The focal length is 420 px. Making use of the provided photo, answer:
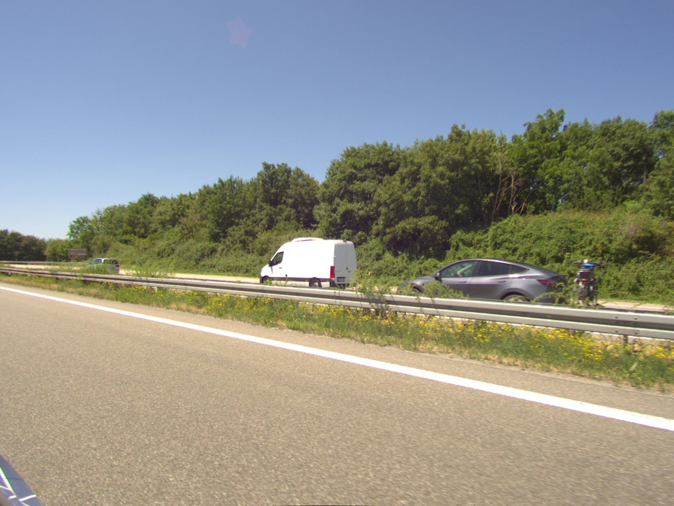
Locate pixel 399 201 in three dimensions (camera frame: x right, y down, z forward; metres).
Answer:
(5.16, -4.13, 35.00)

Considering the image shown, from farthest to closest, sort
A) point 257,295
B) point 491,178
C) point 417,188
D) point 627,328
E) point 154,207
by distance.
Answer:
point 154,207 → point 491,178 → point 417,188 → point 257,295 → point 627,328

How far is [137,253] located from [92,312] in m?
61.6

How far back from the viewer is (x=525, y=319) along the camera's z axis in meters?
6.76

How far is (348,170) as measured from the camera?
41.1 metres

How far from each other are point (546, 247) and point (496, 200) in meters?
11.7

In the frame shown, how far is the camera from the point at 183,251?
58.5 meters

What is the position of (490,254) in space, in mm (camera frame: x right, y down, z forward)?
(11143, 62, 30945)

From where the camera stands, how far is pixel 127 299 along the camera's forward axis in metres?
14.1

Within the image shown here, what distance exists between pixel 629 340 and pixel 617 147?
125 ft

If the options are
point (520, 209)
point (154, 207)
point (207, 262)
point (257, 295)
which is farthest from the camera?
point (154, 207)

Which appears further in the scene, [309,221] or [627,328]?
[309,221]

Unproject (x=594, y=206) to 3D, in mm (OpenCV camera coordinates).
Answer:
(19423, -3432, 32228)

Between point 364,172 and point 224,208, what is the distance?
23023mm

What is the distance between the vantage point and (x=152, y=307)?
12846 mm

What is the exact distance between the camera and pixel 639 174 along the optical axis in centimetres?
3718

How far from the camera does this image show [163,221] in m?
70.2

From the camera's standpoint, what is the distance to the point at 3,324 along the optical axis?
9.30m

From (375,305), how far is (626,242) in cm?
2286

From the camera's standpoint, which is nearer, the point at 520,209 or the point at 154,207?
the point at 520,209

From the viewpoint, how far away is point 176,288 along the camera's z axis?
1386cm

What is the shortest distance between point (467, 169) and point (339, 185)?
13.4m

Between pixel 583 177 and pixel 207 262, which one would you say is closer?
pixel 583 177
